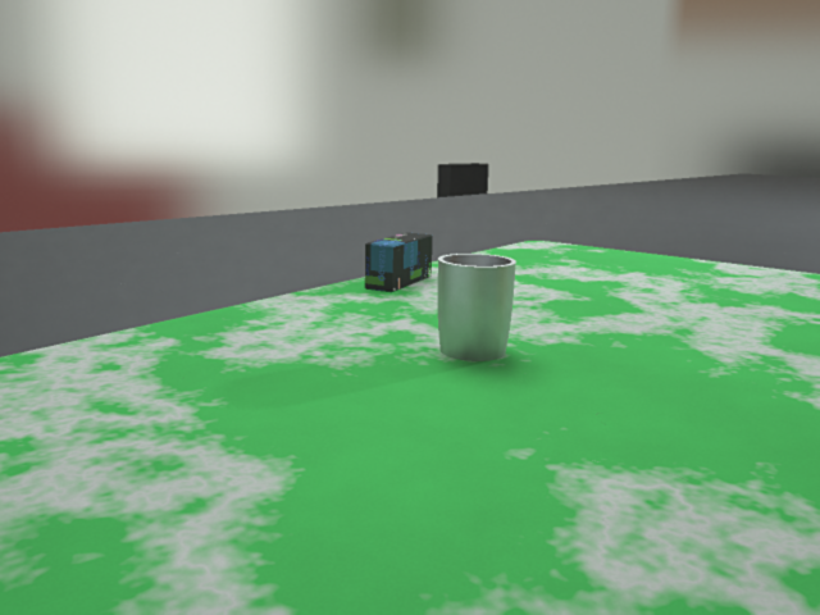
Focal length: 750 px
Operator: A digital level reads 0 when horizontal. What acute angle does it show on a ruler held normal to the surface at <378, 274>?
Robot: 0°.
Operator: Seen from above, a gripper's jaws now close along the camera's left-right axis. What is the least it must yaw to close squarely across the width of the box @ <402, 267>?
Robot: 25°.
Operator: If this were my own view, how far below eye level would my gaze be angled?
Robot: 14°.
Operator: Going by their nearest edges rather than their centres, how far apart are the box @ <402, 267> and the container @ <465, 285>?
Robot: 0.102 m.
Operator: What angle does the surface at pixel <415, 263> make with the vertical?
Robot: 0°.
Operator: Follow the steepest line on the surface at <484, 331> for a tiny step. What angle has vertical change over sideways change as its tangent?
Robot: 86°.
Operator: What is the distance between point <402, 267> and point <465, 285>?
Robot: 0.144 m.
